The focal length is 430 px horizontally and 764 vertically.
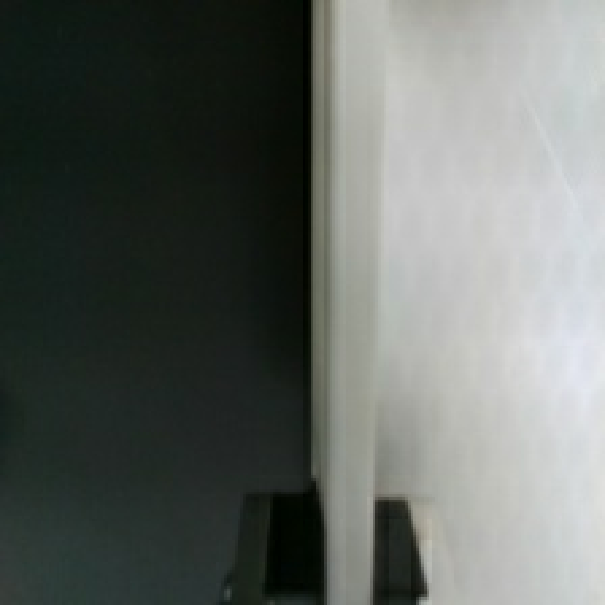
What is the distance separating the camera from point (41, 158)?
94 mm

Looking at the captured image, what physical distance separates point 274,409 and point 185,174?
0.037m

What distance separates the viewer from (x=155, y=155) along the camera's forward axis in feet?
0.306

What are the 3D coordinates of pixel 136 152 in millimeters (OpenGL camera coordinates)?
(-37, 18, -93)

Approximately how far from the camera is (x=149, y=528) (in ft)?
0.357

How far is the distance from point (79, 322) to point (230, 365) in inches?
1.40

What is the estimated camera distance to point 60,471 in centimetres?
10.6

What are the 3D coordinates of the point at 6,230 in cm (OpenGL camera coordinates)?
(-6.7, 0.8, -9.6)

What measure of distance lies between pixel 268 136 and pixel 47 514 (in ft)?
0.256

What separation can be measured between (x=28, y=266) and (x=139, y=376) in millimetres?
28

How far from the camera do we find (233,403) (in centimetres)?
10.2

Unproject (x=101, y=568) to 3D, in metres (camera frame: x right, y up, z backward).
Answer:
(-0.053, -0.040, -0.111)

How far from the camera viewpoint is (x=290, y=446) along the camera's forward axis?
0.105 meters

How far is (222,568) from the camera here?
0.363 ft

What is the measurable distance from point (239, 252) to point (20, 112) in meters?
0.049

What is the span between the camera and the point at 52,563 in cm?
11.1

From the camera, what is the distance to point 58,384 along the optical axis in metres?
0.102
